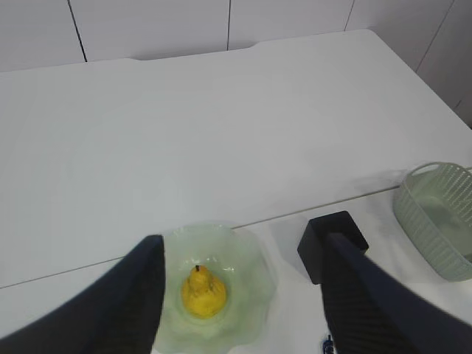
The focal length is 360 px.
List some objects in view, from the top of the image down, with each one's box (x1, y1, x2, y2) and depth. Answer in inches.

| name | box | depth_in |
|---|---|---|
| green plastic basket | [393, 162, 472, 281] | 30.4 |
| small black object | [297, 211, 369, 284] | 24.3 |
| pale green bowl | [154, 225, 276, 354] | 25.0 |
| yellow pear | [181, 266, 226, 319] | 21.7 |

